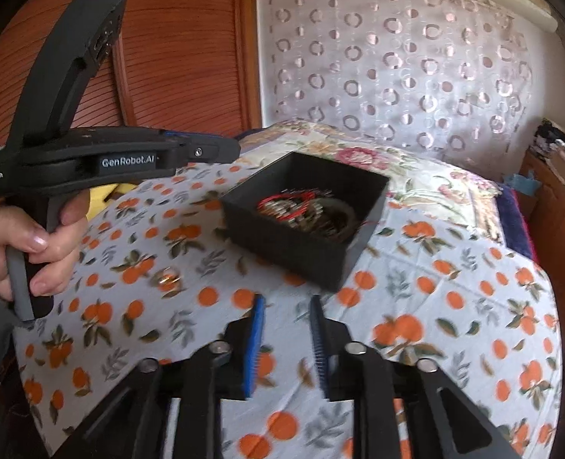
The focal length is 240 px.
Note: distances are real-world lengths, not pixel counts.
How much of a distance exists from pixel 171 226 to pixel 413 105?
6.426ft

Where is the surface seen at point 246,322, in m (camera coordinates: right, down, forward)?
(-0.015, 0.038, 0.092)

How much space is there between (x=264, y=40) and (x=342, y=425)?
8.143 ft

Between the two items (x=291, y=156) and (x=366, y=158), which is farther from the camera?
(x=366, y=158)

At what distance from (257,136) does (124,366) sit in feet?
3.942

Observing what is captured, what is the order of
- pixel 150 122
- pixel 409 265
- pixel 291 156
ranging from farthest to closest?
pixel 150 122, pixel 291 156, pixel 409 265

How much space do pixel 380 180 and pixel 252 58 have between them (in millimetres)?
2181

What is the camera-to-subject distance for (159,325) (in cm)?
17.2

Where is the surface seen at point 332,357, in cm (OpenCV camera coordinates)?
(1.7, 4.3, 7.1)

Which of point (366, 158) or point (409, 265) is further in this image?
point (366, 158)

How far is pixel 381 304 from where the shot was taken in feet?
0.588

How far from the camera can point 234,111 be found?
117.8 centimetres

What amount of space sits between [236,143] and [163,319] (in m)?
0.156

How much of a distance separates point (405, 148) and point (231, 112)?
1440 millimetres

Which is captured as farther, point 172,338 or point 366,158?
point 366,158

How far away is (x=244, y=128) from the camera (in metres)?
1.302

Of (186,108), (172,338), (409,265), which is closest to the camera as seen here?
(172,338)

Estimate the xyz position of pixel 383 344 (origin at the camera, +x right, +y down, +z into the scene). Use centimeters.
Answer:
(7.6, 8.6, 15.2)

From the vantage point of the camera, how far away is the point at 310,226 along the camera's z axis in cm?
23.3

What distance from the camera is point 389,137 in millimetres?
1761

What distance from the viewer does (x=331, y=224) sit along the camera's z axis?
0.221 metres

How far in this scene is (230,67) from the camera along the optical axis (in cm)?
101.9

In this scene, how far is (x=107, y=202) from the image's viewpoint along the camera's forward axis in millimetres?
492
